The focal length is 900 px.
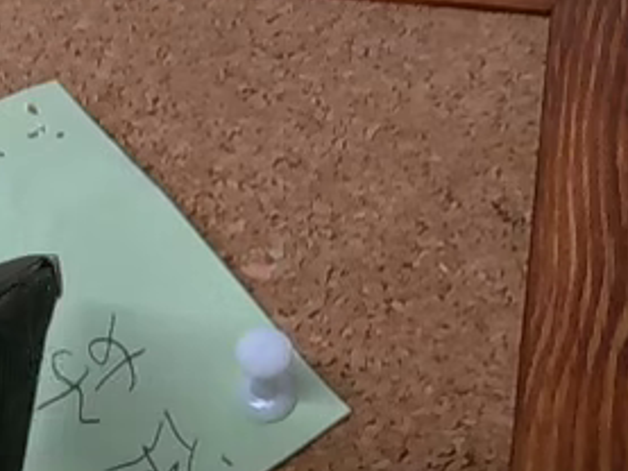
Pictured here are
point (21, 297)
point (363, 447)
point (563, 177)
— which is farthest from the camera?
point (563, 177)

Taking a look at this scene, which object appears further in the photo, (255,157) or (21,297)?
(255,157)

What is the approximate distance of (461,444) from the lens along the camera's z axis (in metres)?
0.110

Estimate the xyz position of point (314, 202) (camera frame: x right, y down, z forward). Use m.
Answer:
(0.000, -0.005, 0.133)

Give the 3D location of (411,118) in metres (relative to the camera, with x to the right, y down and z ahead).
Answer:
(0.015, -0.019, 0.143)

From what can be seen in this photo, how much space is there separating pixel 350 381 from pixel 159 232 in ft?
0.120

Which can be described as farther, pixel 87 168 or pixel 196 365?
pixel 87 168

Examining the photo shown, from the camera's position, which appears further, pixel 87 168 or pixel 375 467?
pixel 87 168

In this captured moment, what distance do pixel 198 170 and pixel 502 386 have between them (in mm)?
56

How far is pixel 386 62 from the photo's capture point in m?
0.151

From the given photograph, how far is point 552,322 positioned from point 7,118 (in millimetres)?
92

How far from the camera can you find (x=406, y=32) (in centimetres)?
15.6

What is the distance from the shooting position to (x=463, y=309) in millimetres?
122

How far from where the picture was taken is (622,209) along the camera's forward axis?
0.127m

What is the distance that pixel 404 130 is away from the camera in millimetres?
141

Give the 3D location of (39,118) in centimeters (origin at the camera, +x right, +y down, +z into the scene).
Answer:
(-4.6, -1.9, 14.6)

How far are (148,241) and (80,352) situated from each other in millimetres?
20

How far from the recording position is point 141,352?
0.388ft

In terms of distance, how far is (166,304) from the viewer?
0.123 meters

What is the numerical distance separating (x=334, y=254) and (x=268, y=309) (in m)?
0.013

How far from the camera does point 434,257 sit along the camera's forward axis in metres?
0.127

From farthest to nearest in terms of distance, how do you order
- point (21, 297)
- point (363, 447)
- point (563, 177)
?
point (563, 177)
point (363, 447)
point (21, 297)

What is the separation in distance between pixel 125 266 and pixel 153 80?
0.039 meters
